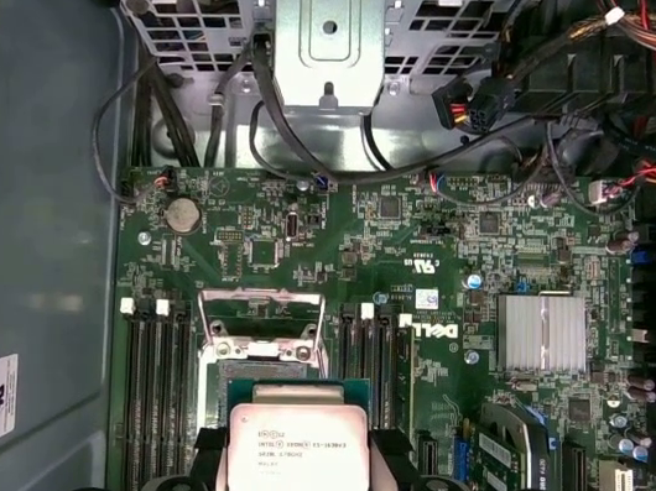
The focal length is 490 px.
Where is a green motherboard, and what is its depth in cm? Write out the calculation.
Pixel: (407, 287)
Edge pixels: (114, 330), (631, 348)
Span in pixels = √((631 − 114)² + (348 − 330)²) = 517 px
Actual span ≈ 30.3 cm
Depth = focal length × actual span ÷ span in pixels = 490 × 30.3 ÷ 517 = 28.7 cm
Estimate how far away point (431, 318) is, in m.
0.285
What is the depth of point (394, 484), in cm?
11.6
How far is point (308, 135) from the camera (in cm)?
30.7
